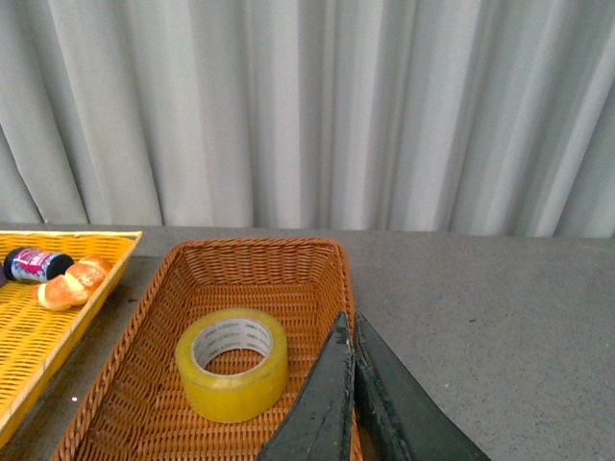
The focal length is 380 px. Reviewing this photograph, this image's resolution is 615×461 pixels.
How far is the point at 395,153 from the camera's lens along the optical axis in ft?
2.250

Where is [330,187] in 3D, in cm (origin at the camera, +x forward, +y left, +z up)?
(72.5, -4.2, 9.0)

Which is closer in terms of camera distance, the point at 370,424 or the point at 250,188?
the point at 370,424

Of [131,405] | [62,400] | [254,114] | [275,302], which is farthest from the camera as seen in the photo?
[254,114]

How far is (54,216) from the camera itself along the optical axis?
2.340 feet

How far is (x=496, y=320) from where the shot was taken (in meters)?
0.508

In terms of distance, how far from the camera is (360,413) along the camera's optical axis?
8.2cm

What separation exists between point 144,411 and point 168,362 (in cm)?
6.5

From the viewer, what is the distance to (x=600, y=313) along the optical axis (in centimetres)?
52.2

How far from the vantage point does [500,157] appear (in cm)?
64.5

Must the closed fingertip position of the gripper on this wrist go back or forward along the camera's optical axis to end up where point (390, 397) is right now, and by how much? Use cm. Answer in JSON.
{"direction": "back", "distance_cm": 3.2}

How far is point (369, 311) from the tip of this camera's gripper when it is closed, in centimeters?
43.5

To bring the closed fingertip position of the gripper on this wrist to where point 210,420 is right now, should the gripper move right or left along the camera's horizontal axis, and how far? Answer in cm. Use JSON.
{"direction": "left", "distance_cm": 10.1}

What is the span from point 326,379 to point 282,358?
31.7 cm

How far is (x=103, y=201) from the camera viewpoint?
70.0 centimetres

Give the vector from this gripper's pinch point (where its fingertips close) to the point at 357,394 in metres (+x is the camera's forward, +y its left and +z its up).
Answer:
(-0.018, -0.003, -0.012)

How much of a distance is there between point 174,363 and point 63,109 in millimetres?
476

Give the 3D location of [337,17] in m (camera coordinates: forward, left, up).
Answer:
(0.572, -0.045, 0.328)

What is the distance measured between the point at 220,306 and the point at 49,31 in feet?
1.582

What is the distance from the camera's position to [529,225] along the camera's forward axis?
72.0cm

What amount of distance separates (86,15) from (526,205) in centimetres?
78.0

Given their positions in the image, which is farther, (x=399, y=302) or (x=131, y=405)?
(x=399, y=302)

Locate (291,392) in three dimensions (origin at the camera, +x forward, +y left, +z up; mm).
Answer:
(400, 17, -165)

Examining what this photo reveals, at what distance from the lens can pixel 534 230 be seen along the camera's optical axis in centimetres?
71.3

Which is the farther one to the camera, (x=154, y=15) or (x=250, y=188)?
(x=250, y=188)

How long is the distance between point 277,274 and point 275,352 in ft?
0.610

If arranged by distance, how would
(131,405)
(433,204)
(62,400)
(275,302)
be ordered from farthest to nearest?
(433,204) > (275,302) > (62,400) > (131,405)
